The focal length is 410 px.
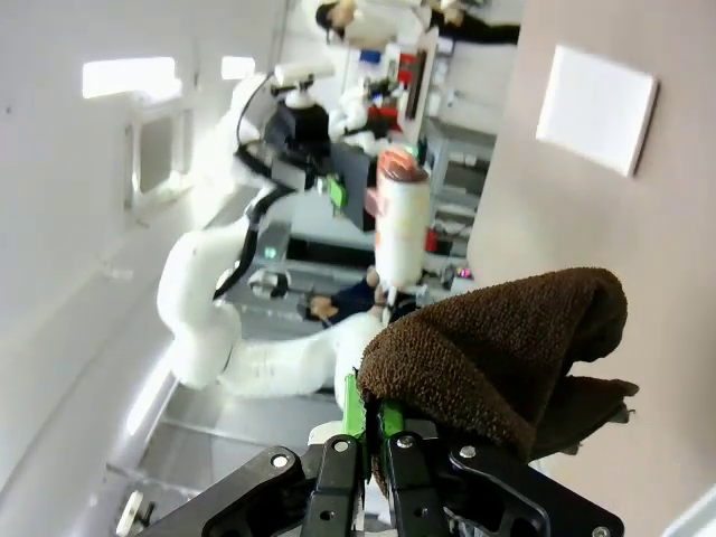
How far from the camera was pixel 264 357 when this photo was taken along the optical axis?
0.757 m

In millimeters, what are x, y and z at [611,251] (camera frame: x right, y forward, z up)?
(272, 378, 26)

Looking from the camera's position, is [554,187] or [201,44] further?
[201,44]

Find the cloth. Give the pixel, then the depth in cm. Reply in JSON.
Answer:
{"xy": [503, 358], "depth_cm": 12.7}

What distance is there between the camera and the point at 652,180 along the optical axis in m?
0.315

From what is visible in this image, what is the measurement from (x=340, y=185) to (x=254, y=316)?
4077 mm

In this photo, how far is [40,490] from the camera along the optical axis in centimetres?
153.5

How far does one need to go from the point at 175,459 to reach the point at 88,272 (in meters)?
1.733

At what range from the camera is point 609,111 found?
1.113 ft

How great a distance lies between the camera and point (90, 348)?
212.8 centimetres

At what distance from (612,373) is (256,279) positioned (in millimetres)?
2207

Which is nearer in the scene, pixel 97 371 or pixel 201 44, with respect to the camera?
pixel 97 371

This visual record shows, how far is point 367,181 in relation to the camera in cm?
40.9

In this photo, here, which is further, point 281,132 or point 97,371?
point 97,371

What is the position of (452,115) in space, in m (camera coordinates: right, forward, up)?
(0.759, 3.008, 1.264)

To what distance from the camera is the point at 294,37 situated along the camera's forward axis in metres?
4.523

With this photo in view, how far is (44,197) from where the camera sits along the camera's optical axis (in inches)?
61.37

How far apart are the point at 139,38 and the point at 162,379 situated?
8.501ft
